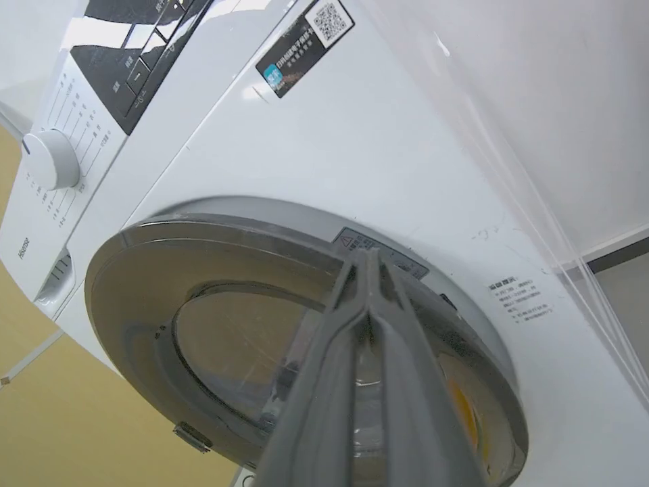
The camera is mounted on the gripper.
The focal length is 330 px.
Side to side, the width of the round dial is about 5.1 centimeters.
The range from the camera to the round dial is 30.2 centimeters.
